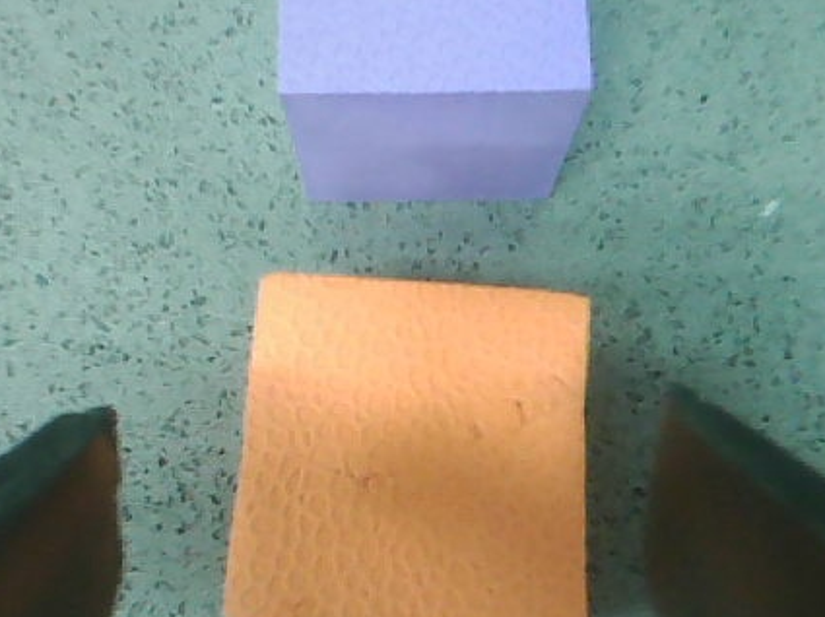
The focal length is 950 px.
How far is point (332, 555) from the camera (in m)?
0.16
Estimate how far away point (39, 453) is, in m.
0.10
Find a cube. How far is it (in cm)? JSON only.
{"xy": [433, 66], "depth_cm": 18.4}
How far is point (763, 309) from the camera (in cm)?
22.9
